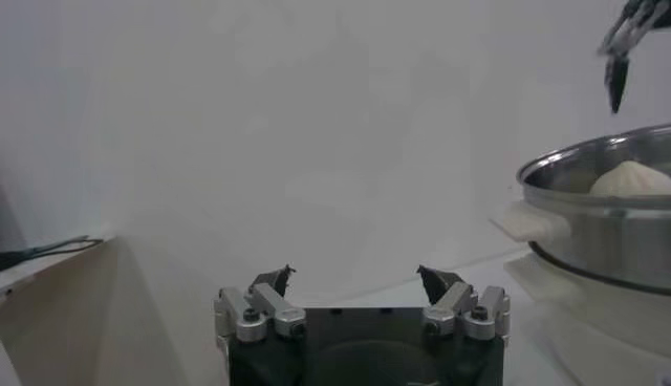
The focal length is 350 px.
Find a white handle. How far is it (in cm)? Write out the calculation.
Pixel: (529, 224)
Opposite edges: (498, 214), (563, 237)
Size in pixels = sqrt((563 - 498)^2 + (237 - 214)^2) = 69 px
Physical size: about 6.2 cm
Distance = focal length * physical size / size in pixels = 350 * 6.2 / 69 = 31.4 cm
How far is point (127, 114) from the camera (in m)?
0.606
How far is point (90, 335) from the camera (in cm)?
69.8
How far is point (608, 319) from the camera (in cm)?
29.2
